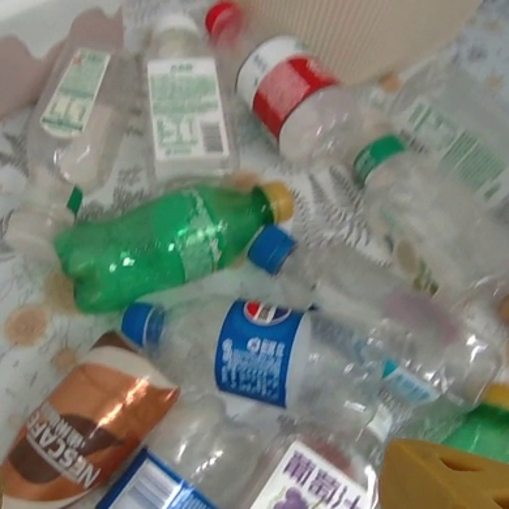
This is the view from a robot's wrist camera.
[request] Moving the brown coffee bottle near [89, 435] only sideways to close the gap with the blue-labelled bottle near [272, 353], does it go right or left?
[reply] right
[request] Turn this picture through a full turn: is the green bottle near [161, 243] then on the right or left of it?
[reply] left
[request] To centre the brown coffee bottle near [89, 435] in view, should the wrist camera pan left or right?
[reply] left
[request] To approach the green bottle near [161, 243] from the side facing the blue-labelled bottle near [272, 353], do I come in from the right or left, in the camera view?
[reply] right
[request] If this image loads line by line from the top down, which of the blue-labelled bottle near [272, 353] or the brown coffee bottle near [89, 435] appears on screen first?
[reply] the blue-labelled bottle
